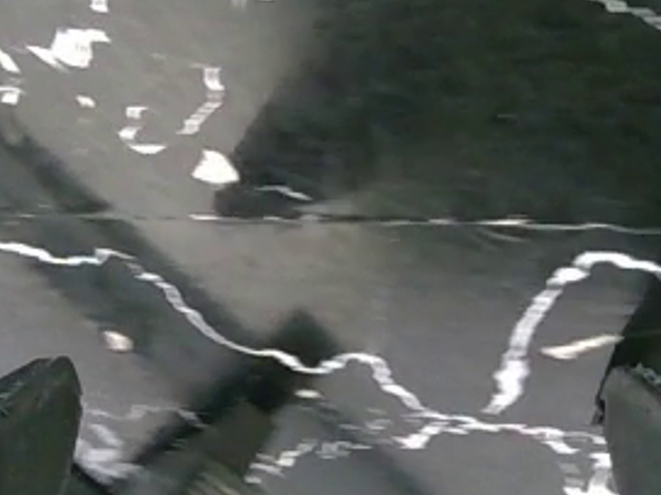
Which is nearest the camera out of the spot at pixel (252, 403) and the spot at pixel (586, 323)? The spot at pixel (586, 323).
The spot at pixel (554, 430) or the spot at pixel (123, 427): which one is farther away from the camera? The spot at pixel (123, 427).
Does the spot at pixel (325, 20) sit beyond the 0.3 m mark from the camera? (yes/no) No.
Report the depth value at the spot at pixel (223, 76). Around 0.146 m.
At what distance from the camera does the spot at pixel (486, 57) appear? Around 0.130 m.
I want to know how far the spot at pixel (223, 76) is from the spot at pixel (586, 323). Around 0.068 m.
